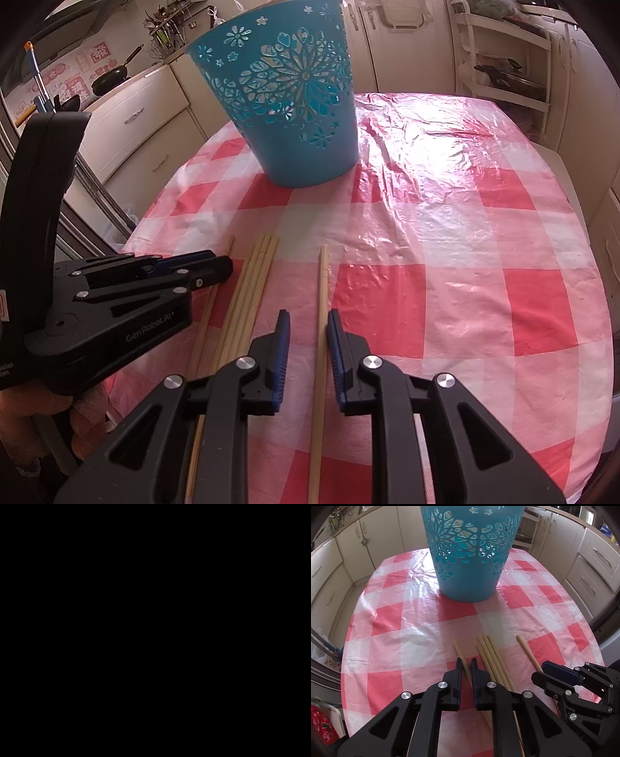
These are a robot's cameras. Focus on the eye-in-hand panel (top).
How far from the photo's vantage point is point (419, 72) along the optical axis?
71.0 cm

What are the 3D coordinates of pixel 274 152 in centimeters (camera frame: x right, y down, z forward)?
(-3.0, -8.9, 18.4)

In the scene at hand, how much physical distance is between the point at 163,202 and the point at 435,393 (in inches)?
13.85

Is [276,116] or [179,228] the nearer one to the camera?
[276,116]

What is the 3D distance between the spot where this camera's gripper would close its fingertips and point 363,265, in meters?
0.05

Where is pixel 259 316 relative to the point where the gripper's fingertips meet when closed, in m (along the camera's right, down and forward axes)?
(-0.033, 0.000, 0.016)

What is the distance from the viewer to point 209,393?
65mm

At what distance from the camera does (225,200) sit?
0.24 metres

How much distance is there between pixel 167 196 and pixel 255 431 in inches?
12.37

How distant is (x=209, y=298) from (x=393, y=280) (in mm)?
129

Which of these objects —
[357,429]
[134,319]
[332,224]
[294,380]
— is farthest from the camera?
[332,224]

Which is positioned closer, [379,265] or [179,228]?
[379,265]

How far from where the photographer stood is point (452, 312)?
11.2 cm

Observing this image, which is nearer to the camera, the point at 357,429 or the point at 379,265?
the point at 357,429

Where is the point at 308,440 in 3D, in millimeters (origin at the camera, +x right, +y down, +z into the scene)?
(0, 90, 94)

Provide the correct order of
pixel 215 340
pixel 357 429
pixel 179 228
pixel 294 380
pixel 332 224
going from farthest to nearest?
pixel 179 228
pixel 332 224
pixel 215 340
pixel 294 380
pixel 357 429

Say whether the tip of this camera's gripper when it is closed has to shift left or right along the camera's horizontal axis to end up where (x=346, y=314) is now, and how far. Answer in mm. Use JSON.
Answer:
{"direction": "right", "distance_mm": 19}

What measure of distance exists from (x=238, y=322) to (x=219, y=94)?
0.563ft

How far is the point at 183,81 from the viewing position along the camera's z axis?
96.6cm

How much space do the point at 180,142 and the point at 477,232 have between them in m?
1.53

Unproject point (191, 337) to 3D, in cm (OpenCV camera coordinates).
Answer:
(-8.4, 5.6, 14.8)

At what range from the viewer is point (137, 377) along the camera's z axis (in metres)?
0.14

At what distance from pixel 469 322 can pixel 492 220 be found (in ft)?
0.28

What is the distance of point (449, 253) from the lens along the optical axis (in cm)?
13.4

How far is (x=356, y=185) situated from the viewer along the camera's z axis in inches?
7.65

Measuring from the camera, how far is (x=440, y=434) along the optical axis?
0.158 feet

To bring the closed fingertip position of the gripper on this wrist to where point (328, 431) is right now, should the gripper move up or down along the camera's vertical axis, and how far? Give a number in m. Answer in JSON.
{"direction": "down", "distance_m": 0.048}
